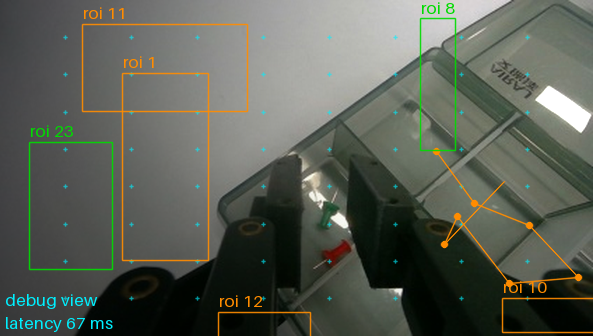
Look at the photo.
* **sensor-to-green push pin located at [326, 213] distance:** 158 mm
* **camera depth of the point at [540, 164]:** 166 mm
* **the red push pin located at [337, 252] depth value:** 152 mm
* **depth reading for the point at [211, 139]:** 179 mm
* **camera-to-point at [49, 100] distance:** 192 mm
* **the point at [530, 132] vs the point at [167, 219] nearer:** the point at [530, 132]
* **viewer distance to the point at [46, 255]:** 157 mm
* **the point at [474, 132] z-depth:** 174 mm
